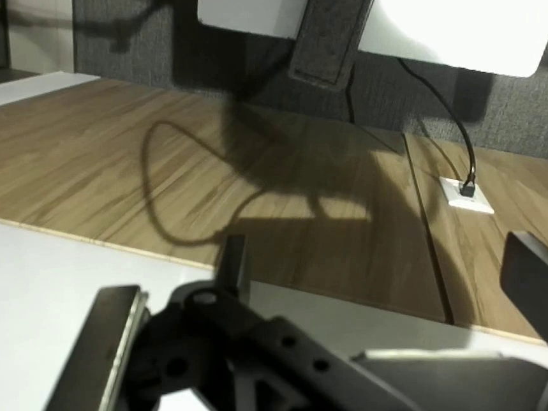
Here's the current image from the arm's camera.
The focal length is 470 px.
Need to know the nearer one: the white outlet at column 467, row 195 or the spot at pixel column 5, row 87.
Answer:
the white outlet at column 467, row 195
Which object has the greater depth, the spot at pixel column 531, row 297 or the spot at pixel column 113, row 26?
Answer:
the spot at pixel column 113, row 26
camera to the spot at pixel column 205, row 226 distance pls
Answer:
~682 millimetres
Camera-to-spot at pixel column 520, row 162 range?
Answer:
~1229 millimetres
